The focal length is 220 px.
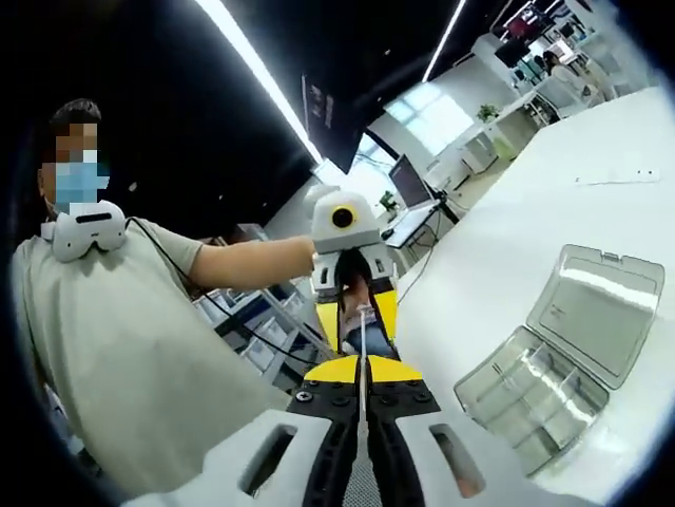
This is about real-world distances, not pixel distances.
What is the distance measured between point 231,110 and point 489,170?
13.785 feet

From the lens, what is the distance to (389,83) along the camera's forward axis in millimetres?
3446

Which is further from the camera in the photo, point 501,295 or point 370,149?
point 370,149

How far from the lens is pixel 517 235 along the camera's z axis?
420mm

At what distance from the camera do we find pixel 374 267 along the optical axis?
231 mm

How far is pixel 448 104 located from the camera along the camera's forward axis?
12.154ft

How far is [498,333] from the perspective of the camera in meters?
0.28

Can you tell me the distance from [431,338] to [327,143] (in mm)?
1027

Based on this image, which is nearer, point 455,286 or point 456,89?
point 455,286

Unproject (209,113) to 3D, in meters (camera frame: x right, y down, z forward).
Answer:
(-1.523, -1.501, 1.580)

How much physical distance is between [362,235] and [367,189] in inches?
167.30

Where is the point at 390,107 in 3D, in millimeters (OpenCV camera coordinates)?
(753, -3188, 3911)

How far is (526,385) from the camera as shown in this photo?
6.64 inches

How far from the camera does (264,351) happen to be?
1.73 m

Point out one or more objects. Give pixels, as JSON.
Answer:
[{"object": "case", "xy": [554, 349]}, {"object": "divider", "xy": [364, 336]}]

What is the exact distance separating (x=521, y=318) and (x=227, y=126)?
9.556ft

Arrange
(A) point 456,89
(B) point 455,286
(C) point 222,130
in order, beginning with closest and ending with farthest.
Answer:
(B) point 455,286, (C) point 222,130, (A) point 456,89

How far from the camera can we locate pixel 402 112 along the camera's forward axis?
391.7cm
